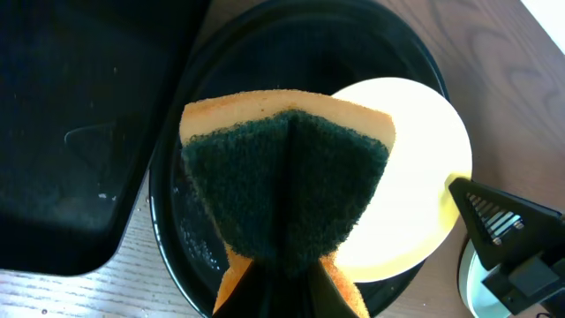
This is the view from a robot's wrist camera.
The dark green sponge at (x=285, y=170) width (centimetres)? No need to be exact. Something like 4 cm.
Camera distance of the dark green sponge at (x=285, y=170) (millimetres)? Roughly 67 mm from the viewpoint.
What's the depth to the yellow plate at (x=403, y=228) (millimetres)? Its depth is about 290 mm.
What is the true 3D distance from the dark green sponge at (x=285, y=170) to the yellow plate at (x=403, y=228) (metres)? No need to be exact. Estimated: 0.26 m.
